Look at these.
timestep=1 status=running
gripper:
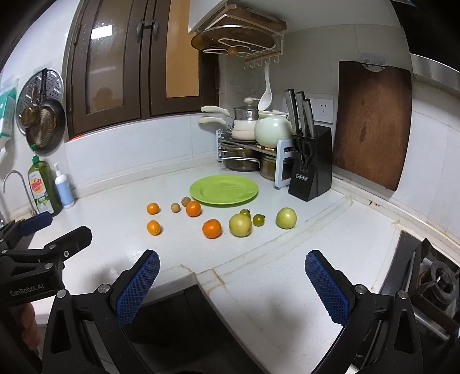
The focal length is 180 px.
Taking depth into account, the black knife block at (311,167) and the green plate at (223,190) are 11.3 inches apart.
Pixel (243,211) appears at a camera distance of 17.1 inches.
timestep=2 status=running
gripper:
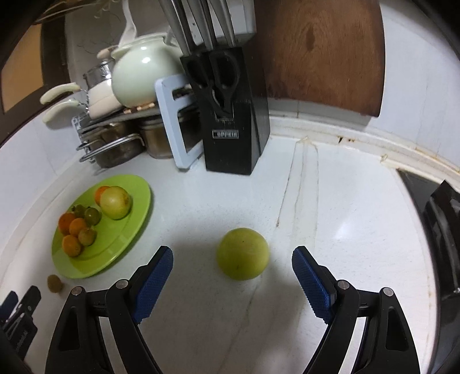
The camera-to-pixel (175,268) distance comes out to 6.9 inches.
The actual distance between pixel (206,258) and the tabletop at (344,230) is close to 6.7 inches.
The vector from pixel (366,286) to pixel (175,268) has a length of 8.2 inches.
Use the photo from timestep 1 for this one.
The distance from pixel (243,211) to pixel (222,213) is 2.6 inches.
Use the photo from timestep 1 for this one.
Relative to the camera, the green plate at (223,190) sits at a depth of 23.1 inches.
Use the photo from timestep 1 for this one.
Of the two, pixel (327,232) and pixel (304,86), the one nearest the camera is pixel (327,232).
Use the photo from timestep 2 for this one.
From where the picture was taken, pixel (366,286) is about 5.1 inches away.
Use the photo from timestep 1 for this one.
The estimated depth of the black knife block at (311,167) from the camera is 19.1 inches.
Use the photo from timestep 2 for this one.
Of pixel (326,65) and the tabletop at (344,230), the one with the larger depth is pixel (326,65).
